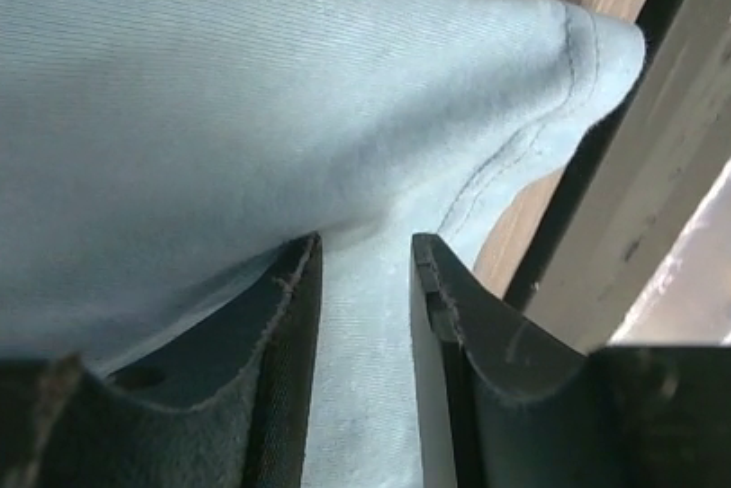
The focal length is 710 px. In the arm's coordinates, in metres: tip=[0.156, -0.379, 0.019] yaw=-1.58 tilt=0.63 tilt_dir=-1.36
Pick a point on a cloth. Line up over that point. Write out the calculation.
Cloth: at (62, 157)
Where the gripper would land: (365, 239)
Offset right in the picture ≈ -0.049 m
Offset up in the picture ≈ 0.048 m
Picture right, in the arm's axes = (cos(yaw), sin(yaw)) = (cos(-1.58), sin(-1.58)) = (-0.009, -1.000)
Picture up, in the arm's axes = (-sin(yaw), cos(yaw)) = (1.000, -0.009)
Move = offset right × picture right + offset up × picture up = -0.049 × (-0.009, -1.000) + 0.048 × (1.000, -0.009) = (0.048, 0.049) m
Target = tip + move = (0.156, -0.379) + (0.048, 0.049) = (0.204, -0.330) m
Distance to move = √(0.048² + 0.049²) = 0.069 m
Lined up already (within 0.02 m)? 0.069 ≥ 0.02, so no
